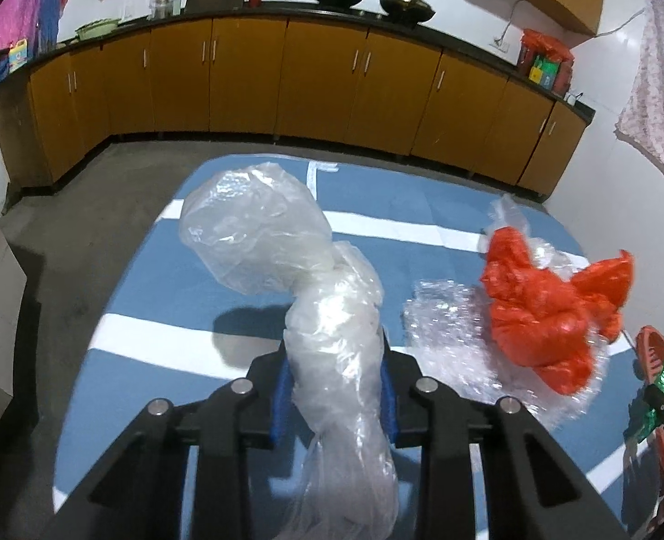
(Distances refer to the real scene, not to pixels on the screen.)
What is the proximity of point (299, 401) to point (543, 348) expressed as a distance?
13.1cm

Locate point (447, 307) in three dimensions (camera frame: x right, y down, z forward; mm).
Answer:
(83, 27, 190)

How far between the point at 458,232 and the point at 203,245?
0.839 ft

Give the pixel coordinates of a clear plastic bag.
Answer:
(262, 239)

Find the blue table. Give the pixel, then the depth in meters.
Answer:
(152, 345), 0.143 meters

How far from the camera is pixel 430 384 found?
7.5cm

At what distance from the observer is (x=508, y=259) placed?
0.16 m

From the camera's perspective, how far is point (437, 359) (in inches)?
6.47

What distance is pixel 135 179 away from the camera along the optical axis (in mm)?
1091

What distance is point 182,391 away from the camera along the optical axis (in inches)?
5.13

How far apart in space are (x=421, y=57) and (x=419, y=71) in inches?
3.13

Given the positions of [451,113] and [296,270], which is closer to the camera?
[296,270]

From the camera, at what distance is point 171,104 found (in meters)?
1.17

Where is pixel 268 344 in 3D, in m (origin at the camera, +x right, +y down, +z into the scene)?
(-0.038, 0.044, 0.161)

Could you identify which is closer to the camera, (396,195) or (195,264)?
(195,264)

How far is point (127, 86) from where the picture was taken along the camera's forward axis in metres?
1.02

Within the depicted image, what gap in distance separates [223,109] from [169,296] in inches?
56.93

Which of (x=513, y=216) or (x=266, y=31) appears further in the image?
(x=266, y=31)

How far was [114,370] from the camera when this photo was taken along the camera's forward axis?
12.5cm
